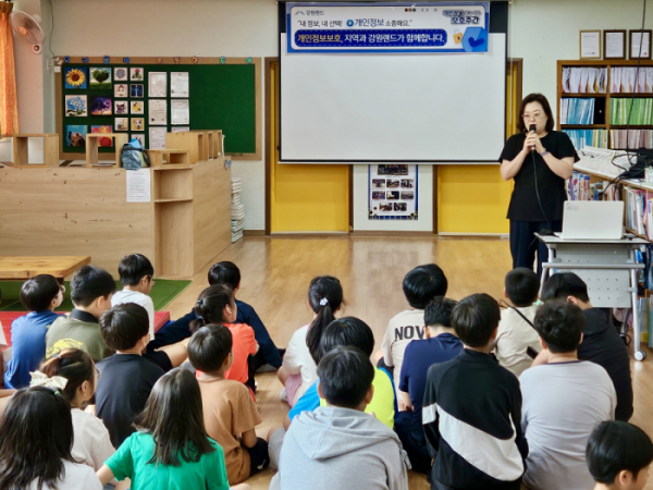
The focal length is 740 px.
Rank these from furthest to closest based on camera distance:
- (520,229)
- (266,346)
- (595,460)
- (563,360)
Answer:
(520,229) > (266,346) > (563,360) > (595,460)

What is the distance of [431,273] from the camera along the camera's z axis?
3.18 m

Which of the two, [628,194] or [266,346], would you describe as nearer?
[266,346]

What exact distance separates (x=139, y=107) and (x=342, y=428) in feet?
25.1

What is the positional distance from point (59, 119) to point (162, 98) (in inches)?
49.2

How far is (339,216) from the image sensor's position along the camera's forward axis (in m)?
9.00

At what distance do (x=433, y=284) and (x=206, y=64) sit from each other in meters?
6.26

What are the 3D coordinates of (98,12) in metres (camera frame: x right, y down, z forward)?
(-2.65, -2.70, 8.61)

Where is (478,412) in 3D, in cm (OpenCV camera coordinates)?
(44, 49, 217)

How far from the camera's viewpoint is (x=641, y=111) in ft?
27.3

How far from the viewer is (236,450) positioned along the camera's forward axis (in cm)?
255

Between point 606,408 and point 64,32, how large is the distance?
799 cm

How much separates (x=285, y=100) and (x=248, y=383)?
5860mm

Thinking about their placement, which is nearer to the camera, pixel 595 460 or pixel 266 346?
pixel 595 460

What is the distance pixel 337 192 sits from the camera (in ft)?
29.4

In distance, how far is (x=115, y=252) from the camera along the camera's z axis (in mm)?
6172

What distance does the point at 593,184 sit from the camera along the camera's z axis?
5254 millimetres

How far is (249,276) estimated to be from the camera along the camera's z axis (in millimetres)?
6566

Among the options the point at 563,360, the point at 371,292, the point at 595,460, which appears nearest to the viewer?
the point at 595,460

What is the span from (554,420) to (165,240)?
4.61 meters

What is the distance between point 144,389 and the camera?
2414 millimetres

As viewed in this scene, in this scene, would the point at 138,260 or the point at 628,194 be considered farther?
the point at 628,194

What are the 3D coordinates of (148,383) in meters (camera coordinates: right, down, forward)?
(-0.58, 0.45, 2.42)
